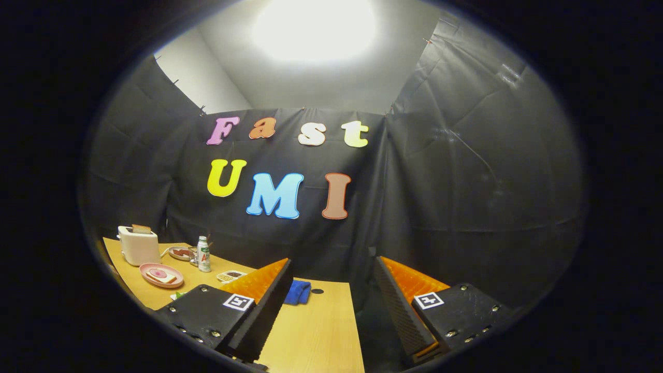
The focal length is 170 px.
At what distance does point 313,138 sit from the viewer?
733 millimetres

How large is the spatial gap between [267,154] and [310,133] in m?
0.228

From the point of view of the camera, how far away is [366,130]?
0.743 meters

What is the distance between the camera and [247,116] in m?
0.763

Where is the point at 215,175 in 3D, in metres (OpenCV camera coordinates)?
(-0.600, -0.102, 0.686)

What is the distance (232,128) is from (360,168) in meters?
0.740

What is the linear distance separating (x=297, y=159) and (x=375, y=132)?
39.2cm

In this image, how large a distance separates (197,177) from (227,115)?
18.12 inches

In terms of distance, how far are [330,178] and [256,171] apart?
0.336 meters

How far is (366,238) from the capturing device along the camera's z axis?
0.647 meters

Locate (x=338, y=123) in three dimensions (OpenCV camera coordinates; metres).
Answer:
(0.010, -0.385, 0.755)

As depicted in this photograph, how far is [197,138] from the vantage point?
0.707 meters

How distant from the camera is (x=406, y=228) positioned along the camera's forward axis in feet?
1.896

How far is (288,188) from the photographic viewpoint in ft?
2.265

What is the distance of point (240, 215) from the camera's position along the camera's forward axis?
657 millimetres

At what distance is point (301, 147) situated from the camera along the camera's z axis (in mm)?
726

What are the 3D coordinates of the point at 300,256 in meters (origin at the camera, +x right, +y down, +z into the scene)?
(-0.147, 0.296, 0.643)

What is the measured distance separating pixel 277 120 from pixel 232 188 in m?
0.445
